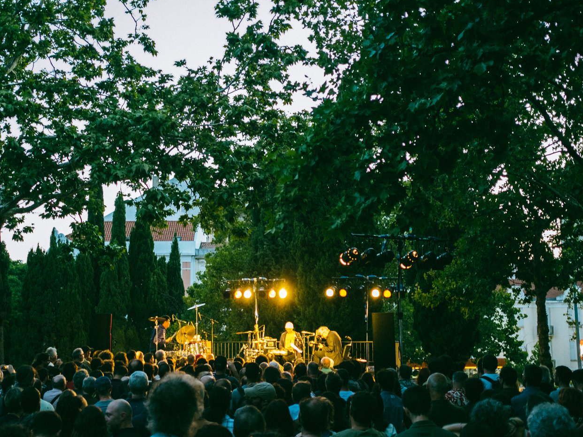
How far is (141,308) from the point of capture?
1778 inches

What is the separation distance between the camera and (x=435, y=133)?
26.7 feet

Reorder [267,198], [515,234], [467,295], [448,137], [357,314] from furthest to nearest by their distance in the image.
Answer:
[357,314], [467,295], [515,234], [267,198], [448,137]

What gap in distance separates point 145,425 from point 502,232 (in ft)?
54.8

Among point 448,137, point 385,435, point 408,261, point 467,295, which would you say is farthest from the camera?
point 467,295

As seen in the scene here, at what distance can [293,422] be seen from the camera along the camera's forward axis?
6.02m

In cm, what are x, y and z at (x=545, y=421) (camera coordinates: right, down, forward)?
(145, 116, 440)

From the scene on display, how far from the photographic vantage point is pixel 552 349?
7487 centimetres

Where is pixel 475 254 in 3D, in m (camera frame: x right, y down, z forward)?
(5.51, 1.07, 22.90)

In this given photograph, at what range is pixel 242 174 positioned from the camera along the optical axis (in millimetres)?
14954

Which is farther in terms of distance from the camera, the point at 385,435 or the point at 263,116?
the point at 263,116

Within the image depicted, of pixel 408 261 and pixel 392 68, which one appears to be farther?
pixel 408 261

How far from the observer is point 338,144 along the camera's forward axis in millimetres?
8783

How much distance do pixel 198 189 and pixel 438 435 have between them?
397 inches

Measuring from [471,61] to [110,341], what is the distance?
12788 mm

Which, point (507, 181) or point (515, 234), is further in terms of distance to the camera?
point (515, 234)

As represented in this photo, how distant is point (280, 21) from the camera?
15.7 metres

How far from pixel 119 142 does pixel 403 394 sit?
378 inches

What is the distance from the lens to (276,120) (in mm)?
15748

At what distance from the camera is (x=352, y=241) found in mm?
22073

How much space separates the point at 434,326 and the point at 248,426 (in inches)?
1115

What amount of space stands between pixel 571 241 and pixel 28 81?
1780 cm

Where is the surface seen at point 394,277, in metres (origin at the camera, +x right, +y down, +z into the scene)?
(4.87, 2.76, 35.79)
